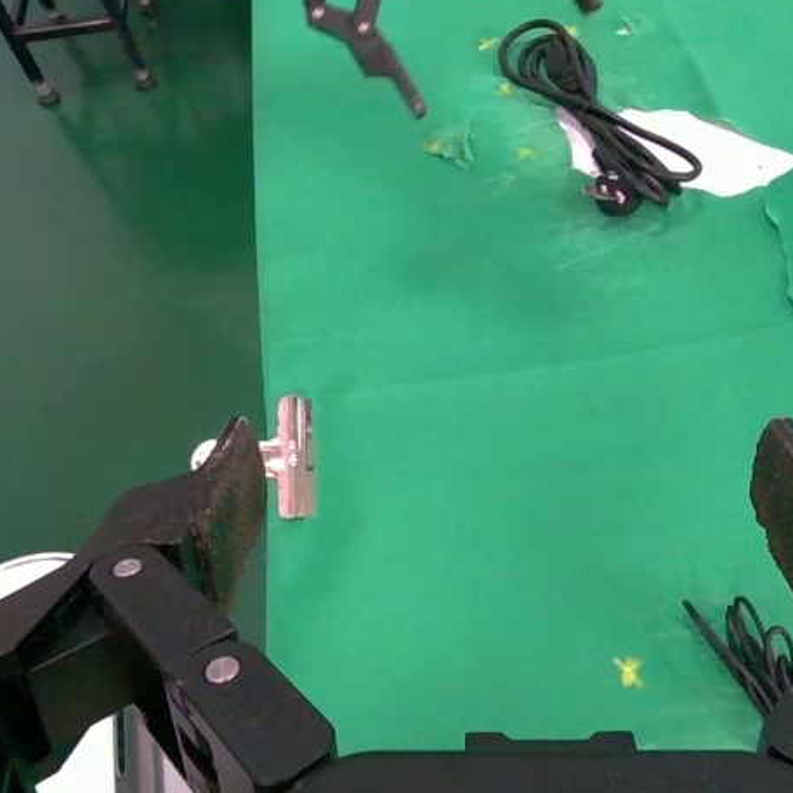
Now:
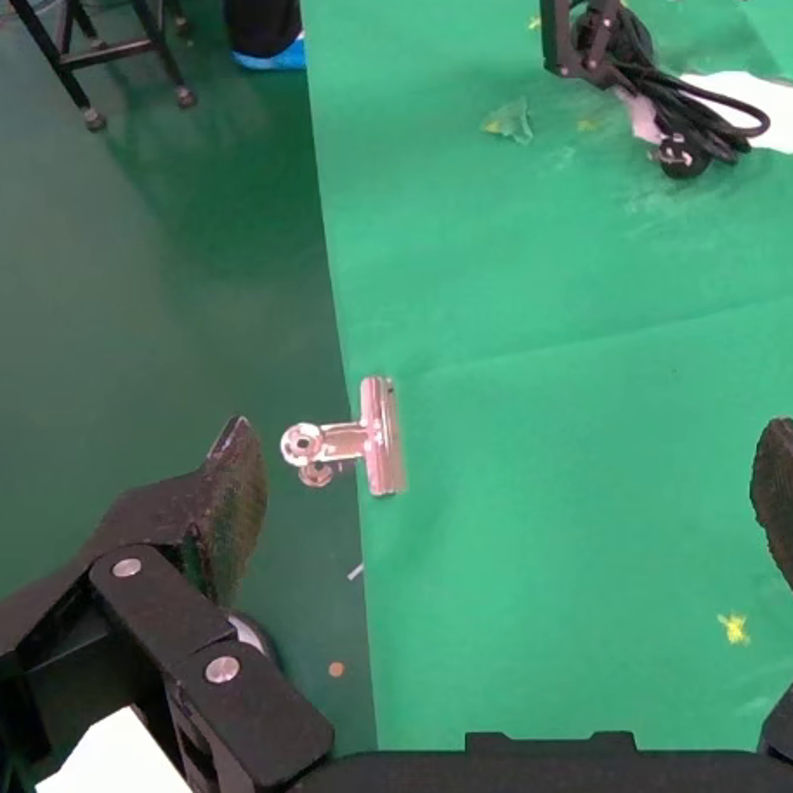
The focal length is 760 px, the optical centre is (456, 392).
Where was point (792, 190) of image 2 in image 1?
[720, 234]
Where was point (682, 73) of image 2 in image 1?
[624, 109]
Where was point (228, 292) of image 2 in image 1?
[175, 283]
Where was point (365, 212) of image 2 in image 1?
[298, 225]
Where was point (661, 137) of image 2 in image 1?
[597, 174]
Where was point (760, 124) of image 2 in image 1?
[692, 169]
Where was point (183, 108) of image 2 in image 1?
[141, 91]
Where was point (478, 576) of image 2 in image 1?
[380, 606]
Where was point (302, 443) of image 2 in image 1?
hidden
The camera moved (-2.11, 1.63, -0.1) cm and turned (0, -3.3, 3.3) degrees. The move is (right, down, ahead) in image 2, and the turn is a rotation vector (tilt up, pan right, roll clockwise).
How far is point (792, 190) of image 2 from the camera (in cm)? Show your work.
Same point in image 1: (720, 234)
Lens distortion: small
Without the rotation = (720, 234) rotated by (0, 3.3, -3.3) degrees = (760, 214)
Disparity in x = 760 - 792 = -32 px
Pixels from centre = 760 - 456 = 304 px
Depth = (focal length * move right - pixels from centre * move ahead) / disparity = (760 * (-2.11) - 304 * (-0.1)) / (-32) = (-1603.6 - (-30.4)) / (-32) = -1573.2 / (-32) = 49.2 cm
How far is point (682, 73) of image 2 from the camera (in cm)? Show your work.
Same point in image 1: (624, 109)
Lens distortion: small
Without the rotation = (624, 109) rotated by (0, 3.3, -3.3) degrees = (654, 94)
Disparity in x = 654 - 682 = -28 px
Pixels from centre = 654 - 456 = 198 px
Depth = (focal length * move right - pixels from centre * move ahead) / disparity = (760 * (-2.11) - 198 * (-0.1)) / (-28) = (-1603.6 - (-19.8)) / (-28) = -1583.8 / (-28) = 56.6 cm
